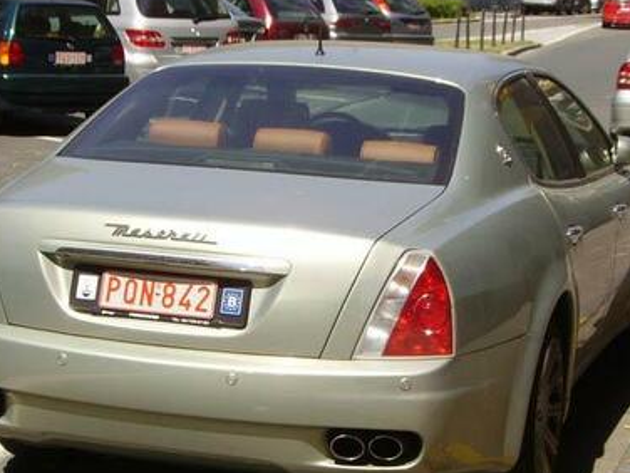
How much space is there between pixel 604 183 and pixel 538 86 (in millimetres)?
473

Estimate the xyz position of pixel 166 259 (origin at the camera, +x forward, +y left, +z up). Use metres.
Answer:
(4.57, 0.42, -0.06)

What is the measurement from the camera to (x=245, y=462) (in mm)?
4598

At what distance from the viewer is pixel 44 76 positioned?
1746 centimetres

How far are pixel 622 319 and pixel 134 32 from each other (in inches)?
551

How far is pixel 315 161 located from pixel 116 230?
2.71 ft

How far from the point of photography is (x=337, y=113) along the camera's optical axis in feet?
18.2

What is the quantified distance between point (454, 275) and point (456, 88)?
1.16m

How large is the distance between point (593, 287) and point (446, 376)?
160cm

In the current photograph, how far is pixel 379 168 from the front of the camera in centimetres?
519

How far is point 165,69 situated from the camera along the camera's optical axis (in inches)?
236

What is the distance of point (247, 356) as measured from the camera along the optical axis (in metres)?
4.53

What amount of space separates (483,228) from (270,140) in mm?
869

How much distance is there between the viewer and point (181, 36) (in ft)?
67.0

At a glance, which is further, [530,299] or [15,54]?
[15,54]

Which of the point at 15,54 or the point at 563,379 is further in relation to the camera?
the point at 15,54

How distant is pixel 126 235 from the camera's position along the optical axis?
4650mm

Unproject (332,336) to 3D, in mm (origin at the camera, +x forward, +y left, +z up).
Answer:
(4488, -48, -273)

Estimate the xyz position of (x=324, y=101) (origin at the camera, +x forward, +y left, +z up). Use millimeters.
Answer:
(5582, -31, 461)

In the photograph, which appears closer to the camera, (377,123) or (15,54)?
(377,123)

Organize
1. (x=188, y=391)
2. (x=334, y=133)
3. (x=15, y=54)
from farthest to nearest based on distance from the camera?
(x=15, y=54) → (x=334, y=133) → (x=188, y=391)

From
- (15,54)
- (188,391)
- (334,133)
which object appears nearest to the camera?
(188,391)

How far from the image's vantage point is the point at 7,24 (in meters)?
17.4
